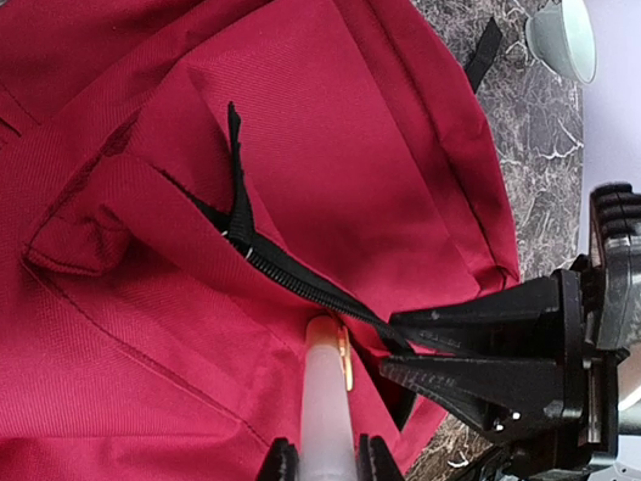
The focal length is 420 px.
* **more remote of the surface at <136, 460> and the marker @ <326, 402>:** the surface at <136, 460>
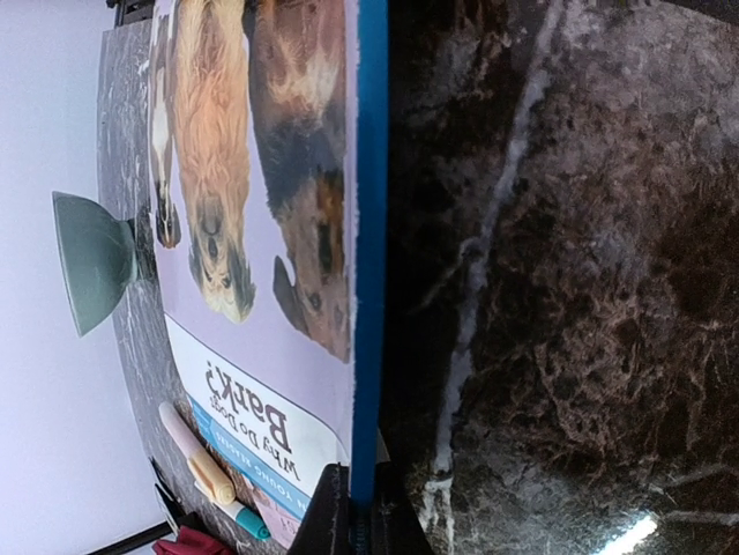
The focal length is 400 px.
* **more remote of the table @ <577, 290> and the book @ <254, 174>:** the book
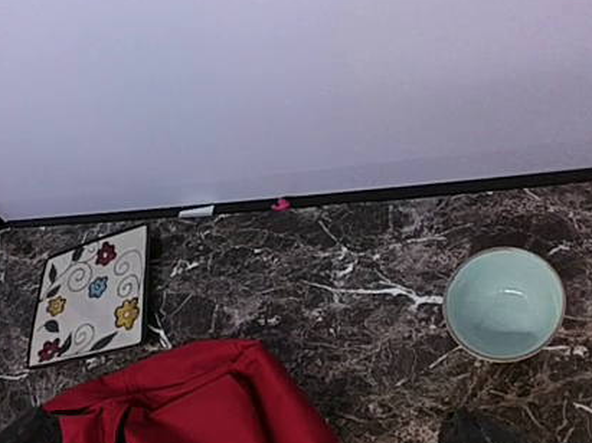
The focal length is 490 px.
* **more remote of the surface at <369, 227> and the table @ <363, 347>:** the surface at <369, 227>
